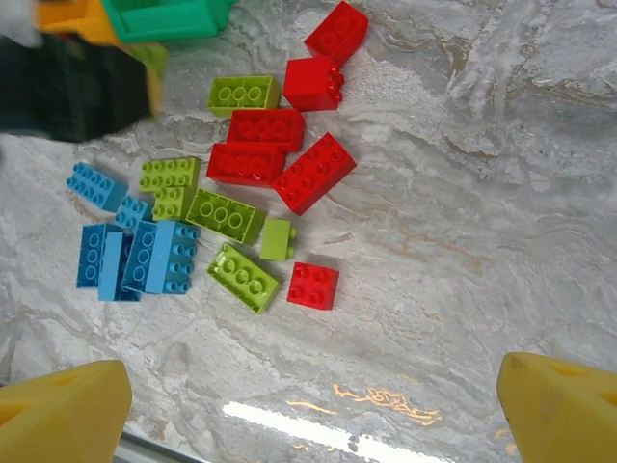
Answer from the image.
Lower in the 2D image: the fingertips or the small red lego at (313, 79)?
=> The fingertips.
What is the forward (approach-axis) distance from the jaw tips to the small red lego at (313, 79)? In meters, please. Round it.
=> 0.26 m.
